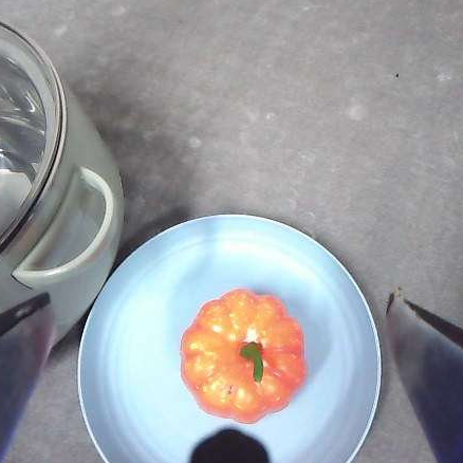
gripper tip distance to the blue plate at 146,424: 229 mm
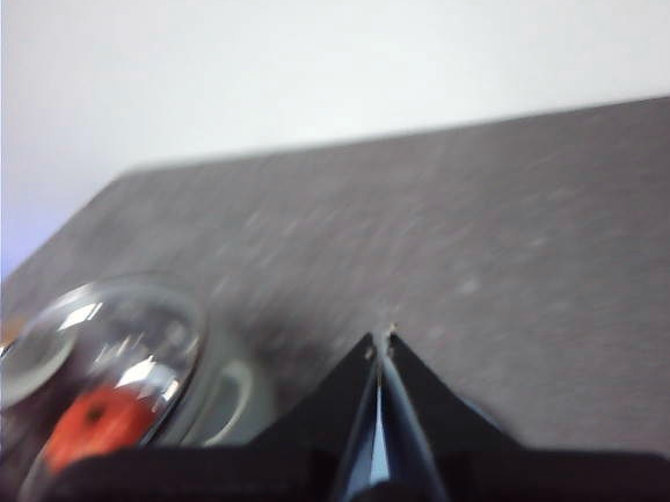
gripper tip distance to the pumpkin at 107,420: 342 mm
